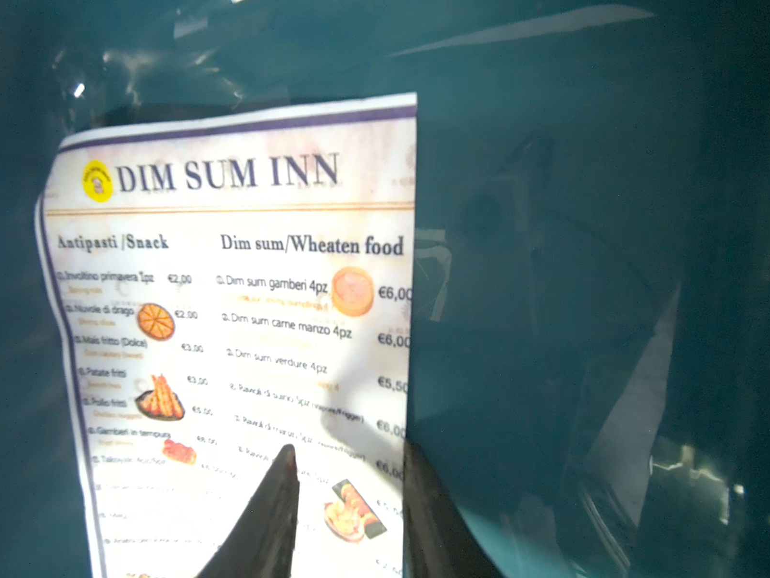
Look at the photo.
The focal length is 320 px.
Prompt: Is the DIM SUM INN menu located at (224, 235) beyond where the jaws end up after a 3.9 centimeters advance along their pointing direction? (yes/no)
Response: no

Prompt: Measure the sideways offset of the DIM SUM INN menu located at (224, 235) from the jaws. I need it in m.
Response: Close to 0.03 meters left.

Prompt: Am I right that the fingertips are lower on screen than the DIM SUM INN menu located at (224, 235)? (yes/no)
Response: Yes.

